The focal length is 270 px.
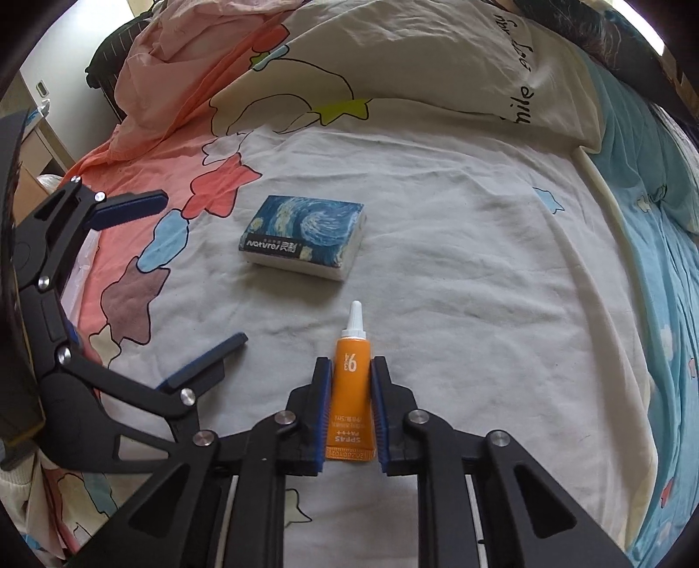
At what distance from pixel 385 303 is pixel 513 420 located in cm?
9.2

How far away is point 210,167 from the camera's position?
0.701 ft

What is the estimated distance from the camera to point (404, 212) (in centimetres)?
16.2

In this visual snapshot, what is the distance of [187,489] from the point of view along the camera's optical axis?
0.045 meters

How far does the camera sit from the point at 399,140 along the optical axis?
0.196m

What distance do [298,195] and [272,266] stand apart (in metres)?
0.063

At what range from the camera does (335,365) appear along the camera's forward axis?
117mm

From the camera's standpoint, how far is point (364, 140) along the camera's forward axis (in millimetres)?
199

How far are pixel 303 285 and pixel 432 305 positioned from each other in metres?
0.071

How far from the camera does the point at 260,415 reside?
0.399ft

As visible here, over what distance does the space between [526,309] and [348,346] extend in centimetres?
10.1

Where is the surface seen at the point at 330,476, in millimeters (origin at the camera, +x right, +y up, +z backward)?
(-9, -83, -106)

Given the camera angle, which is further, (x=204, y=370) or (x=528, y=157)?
(x=528, y=157)

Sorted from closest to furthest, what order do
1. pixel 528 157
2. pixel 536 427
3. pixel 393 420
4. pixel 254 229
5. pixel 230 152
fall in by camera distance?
pixel 393 420 → pixel 536 427 → pixel 254 229 → pixel 528 157 → pixel 230 152

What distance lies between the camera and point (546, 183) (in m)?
0.168

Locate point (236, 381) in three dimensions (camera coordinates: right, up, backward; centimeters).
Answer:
(-6.1, -4.4, -13.0)

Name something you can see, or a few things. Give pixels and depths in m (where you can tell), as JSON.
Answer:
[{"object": "blue striped cover", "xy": [647, 227]}, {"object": "white nozzle", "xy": [354, 323], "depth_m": 0.127}]

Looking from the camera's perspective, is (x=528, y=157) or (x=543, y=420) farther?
(x=528, y=157)
